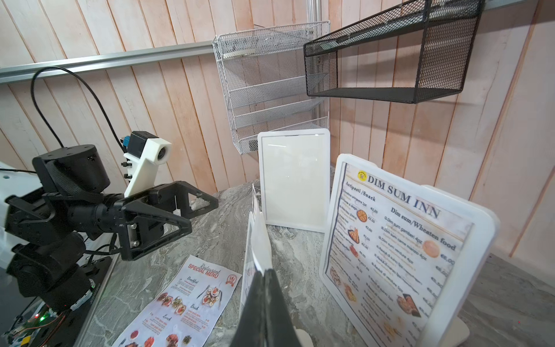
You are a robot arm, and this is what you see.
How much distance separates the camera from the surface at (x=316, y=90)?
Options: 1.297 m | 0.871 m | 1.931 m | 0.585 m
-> 0.585 m
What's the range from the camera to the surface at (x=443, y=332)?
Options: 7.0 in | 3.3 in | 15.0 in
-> 7.0 in
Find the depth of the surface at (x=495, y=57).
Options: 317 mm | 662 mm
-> 317 mm
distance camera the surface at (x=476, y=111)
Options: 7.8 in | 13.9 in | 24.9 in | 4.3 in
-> 13.9 in
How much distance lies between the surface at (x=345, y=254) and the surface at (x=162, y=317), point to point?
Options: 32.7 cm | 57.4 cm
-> 32.7 cm
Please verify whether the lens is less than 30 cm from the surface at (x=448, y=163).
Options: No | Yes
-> No
